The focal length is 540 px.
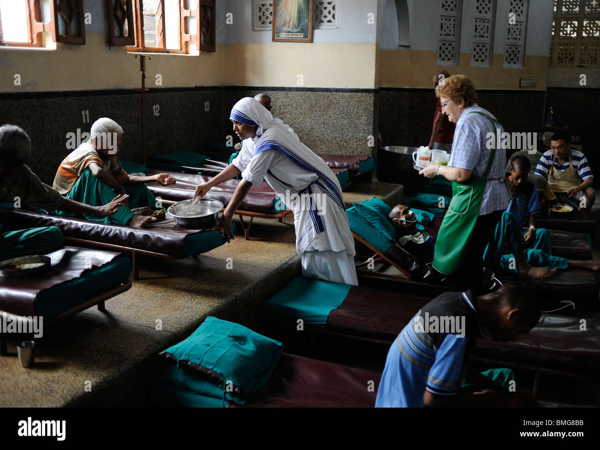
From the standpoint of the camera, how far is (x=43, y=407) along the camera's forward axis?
230cm

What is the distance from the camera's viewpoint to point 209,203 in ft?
13.8

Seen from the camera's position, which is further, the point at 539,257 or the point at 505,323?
the point at 539,257

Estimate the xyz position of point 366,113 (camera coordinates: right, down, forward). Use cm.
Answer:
(88, -147, 712)

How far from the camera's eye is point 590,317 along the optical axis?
11.9ft

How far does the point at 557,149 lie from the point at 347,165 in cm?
236

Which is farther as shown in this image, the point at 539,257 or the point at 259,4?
the point at 259,4

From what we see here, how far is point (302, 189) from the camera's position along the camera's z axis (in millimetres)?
3859

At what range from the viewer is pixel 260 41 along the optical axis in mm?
7505

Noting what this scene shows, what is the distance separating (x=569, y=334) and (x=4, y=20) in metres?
5.16

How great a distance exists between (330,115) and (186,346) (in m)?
5.15

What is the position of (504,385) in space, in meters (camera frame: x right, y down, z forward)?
(0.99, 0.78, 2.63)

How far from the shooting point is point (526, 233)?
4927mm

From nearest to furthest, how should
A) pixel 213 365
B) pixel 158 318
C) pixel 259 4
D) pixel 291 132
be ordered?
1. pixel 213 365
2. pixel 158 318
3. pixel 291 132
4. pixel 259 4

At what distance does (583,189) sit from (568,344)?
11.7 ft

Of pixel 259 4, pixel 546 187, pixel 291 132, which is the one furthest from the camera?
pixel 259 4

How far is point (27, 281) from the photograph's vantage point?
272 centimetres

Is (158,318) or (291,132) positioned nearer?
(158,318)

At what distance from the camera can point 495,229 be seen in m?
4.46

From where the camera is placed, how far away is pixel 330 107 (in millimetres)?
7328

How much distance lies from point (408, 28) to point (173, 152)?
4.33 m

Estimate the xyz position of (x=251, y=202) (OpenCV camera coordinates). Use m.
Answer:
(-0.43, -0.20, 4.89)

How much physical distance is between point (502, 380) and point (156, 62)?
5.46 m
